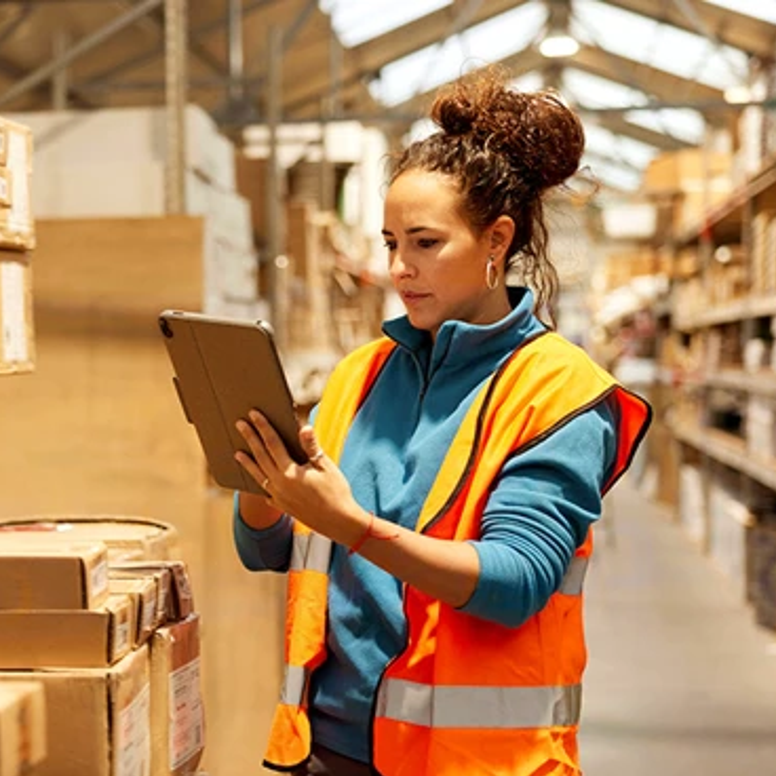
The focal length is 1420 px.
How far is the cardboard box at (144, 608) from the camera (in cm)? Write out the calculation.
Edge pixels: (137, 575), (137, 645)
True size ≈ 8.4 cm
Apparent size = 645 − 575 = 70 px
Distance from the camera = focal length × true size ÷ apparent size = 1420 × 8.4 ÷ 70 = 170.4 cm
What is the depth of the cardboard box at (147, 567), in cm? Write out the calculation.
Edge pixels: (111, 572), (187, 572)
True size ≈ 10.1 cm
Apparent size = 187 − 111 = 76 px
Distance from the camera = focal length × true size ÷ apparent size = 1420 × 10.1 ÷ 76 = 188.7 cm
